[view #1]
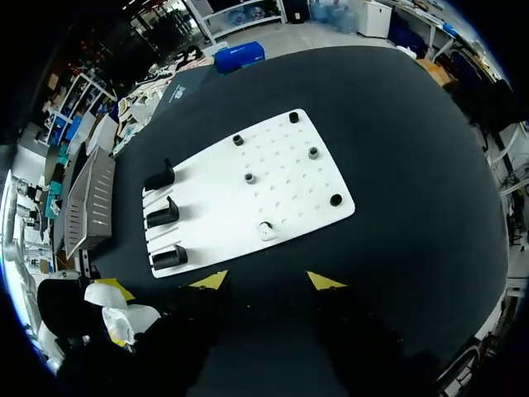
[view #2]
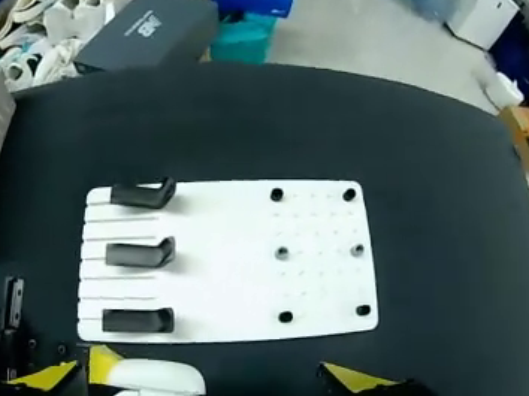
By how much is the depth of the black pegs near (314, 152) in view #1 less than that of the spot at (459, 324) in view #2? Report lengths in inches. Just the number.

4.6

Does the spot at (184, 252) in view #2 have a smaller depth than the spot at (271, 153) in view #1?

no

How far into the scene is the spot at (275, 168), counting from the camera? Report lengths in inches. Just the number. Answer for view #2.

13.8

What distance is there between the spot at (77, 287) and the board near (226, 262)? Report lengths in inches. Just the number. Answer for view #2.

6.2

